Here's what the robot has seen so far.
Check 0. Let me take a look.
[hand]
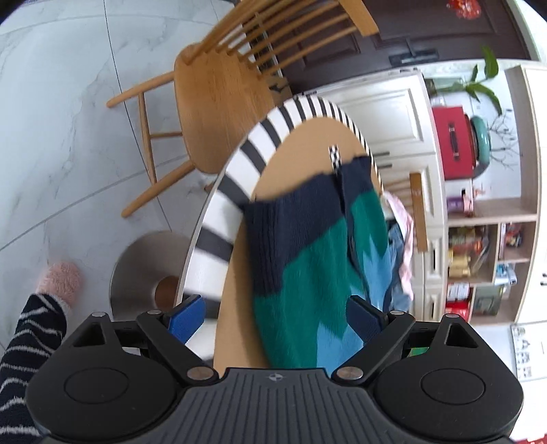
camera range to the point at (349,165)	40.5 centimetres
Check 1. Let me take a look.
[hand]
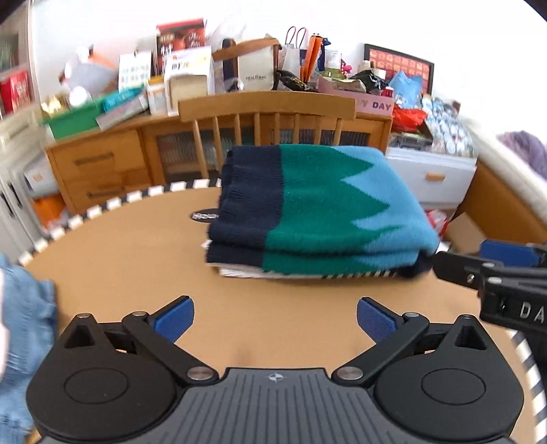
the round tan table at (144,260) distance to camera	28.8 centimetres
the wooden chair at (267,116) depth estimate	71.7 centimetres
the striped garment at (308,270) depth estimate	27.3 centimetres
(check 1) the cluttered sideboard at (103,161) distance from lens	74.7 centimetres
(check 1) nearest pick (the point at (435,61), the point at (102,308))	the point at (102,308)
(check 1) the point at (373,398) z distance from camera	5.1 centimetres
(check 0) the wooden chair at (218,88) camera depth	60.9 centimetres
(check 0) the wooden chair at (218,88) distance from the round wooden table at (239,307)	63.4 centimetres
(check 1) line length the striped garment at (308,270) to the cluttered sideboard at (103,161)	87.7 centimetres
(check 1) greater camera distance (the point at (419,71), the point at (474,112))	the point at (474,112)
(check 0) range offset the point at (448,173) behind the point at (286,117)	87.4 centimetres
